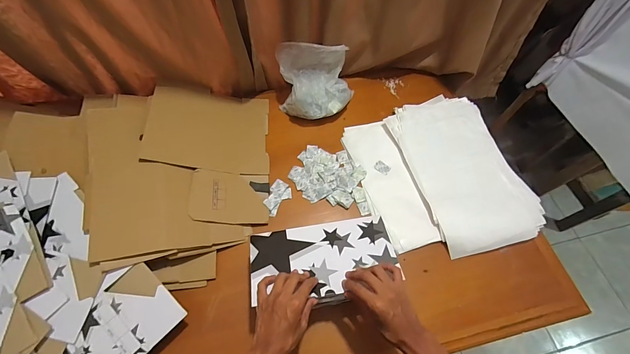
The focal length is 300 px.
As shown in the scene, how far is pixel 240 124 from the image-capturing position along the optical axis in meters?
0.85

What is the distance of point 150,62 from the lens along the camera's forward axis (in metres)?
0.74

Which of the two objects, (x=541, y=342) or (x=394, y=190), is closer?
(x=394, y=190)

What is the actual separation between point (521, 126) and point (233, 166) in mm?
1825

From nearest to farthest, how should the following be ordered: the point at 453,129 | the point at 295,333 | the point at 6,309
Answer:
the point at 295,333 → the point at 6,309 → the point at 453,129

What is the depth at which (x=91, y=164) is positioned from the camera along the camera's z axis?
662mm

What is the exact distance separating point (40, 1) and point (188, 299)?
65.7 cm

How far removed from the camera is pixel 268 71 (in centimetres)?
89.0

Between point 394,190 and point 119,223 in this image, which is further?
point 394,190

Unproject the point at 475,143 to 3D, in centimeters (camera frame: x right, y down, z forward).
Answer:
(43.9, -9.2, 82.6)

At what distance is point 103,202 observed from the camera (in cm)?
62.6

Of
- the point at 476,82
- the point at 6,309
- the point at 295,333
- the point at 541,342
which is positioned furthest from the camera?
the point at 541,342

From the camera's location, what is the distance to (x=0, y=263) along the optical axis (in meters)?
0.54

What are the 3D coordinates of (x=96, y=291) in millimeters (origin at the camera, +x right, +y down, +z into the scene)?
(-425, 222, 569)

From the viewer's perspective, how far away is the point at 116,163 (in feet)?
2.20

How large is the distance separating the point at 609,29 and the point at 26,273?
1477mm

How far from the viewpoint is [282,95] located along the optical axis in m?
0.92

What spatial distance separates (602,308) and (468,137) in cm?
130.1

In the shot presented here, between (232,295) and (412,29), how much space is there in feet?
2.71

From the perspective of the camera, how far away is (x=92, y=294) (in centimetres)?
56.6

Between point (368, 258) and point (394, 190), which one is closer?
point (368, 258)

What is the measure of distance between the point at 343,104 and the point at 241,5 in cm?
36.9

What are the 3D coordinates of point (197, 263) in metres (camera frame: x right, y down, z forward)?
(-0.266, 0.195, 0.666)
